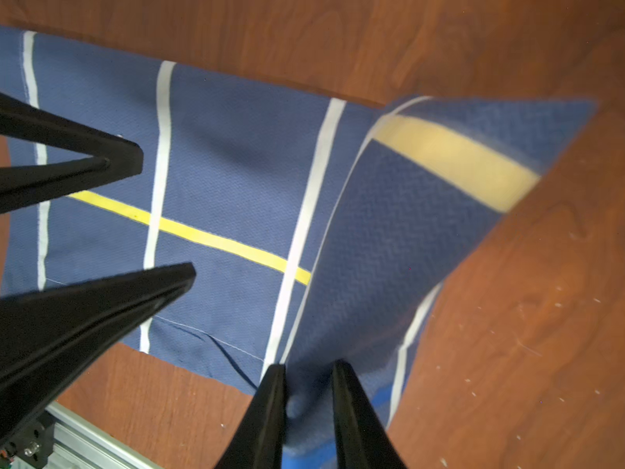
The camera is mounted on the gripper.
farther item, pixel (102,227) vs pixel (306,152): Pixel (102,227).
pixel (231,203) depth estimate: 17.6 cm.
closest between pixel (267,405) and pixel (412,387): Pixel (267,405).
